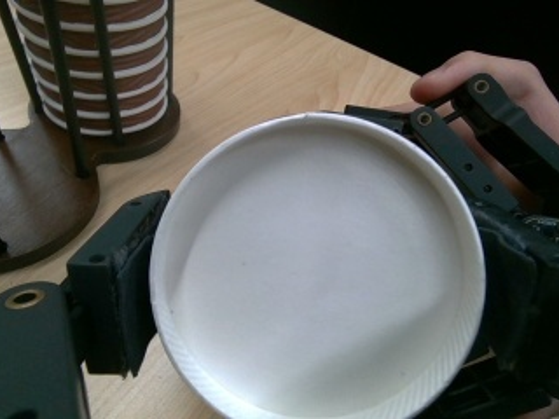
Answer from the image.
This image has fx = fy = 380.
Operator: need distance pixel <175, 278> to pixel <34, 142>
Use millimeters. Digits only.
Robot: 219
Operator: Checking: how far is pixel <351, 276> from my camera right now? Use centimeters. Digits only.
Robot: 8.1
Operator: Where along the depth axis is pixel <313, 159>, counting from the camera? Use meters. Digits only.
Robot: 0.082
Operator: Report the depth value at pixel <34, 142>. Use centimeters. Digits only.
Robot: 24.1
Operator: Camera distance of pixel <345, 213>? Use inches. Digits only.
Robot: 3.2
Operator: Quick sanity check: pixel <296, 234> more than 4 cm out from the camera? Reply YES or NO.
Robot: YES
